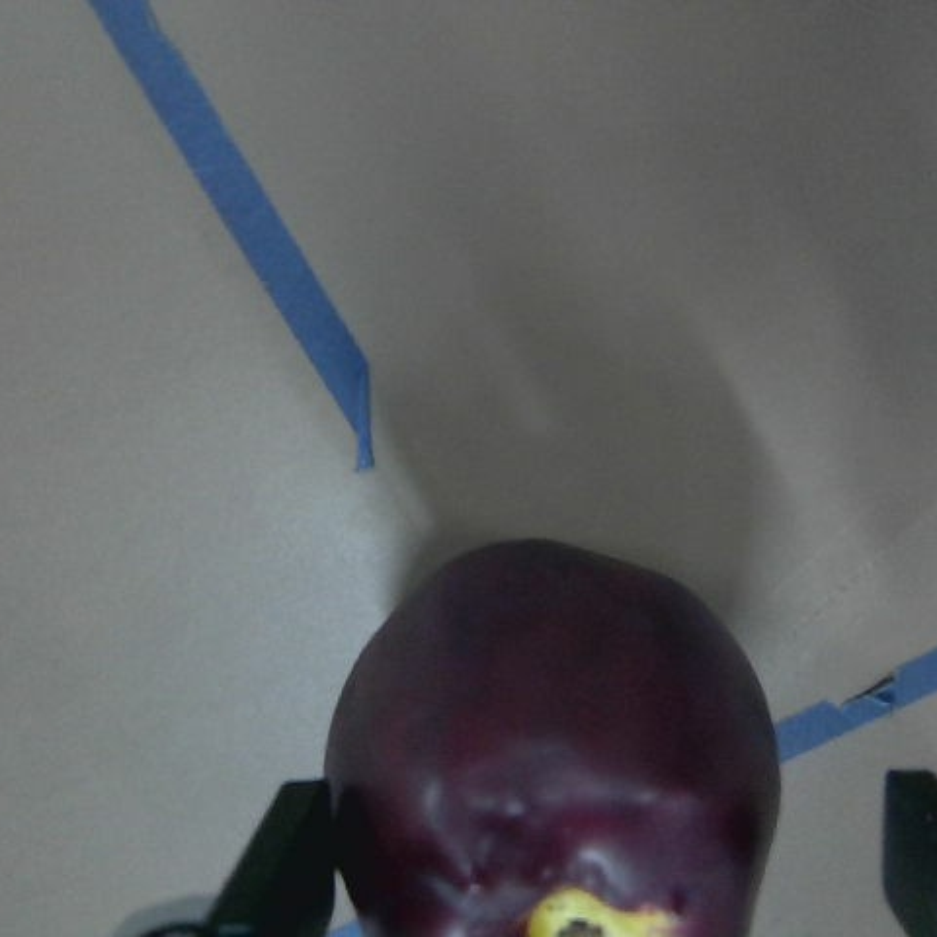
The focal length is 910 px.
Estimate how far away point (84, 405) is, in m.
0.18
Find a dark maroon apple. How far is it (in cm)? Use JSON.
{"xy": [555, 760], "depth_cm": 13.3}
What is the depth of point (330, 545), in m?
0.19
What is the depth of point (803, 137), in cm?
16.6
